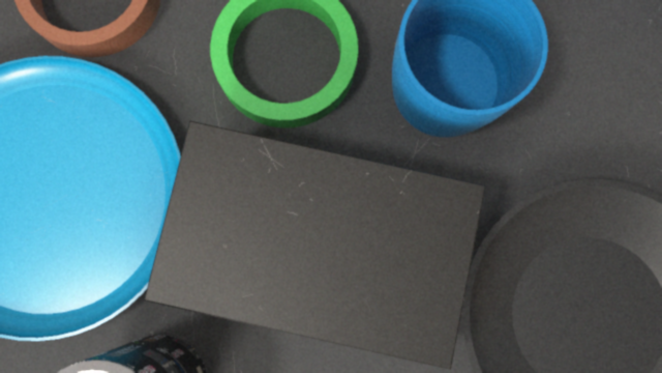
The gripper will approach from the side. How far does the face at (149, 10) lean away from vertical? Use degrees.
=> 0
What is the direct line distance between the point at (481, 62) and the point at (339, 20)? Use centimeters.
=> 10.2
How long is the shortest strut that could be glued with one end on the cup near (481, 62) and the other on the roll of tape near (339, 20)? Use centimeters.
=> 2.4
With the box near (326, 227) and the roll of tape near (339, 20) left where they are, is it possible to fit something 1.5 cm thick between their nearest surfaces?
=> yes
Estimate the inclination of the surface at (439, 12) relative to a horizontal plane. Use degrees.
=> 87
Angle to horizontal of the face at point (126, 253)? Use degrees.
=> 0
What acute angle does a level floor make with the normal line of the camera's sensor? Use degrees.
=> 83
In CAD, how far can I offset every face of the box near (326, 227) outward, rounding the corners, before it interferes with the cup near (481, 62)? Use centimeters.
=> 3.6
